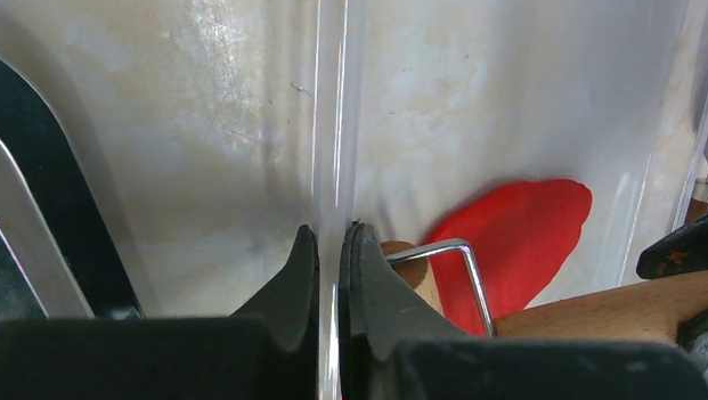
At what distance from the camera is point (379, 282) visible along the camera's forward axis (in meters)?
0.104

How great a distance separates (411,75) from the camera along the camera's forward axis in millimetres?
162

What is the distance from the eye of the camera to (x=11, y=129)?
0.093m

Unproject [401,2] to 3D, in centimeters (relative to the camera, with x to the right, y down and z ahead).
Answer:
(1.5, -6.1, 14.9)

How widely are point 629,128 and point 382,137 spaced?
0.569 ft

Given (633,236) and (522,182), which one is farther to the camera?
(633,236)

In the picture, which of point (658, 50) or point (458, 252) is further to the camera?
point (658, 50)

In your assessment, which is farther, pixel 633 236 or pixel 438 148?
pixel 633 236

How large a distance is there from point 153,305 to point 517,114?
0.154 m

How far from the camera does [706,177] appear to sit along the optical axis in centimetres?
34.2

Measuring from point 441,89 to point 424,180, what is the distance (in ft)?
0.111

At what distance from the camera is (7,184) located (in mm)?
99

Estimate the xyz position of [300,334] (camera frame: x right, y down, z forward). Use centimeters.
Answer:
(-0.8, 2.0, 7.5)

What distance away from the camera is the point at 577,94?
0.735ft

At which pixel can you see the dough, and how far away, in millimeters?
(522,234), 217 millimeters

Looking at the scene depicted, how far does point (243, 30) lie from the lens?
123mm

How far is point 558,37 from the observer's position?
20.1cm

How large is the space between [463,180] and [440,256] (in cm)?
3.1
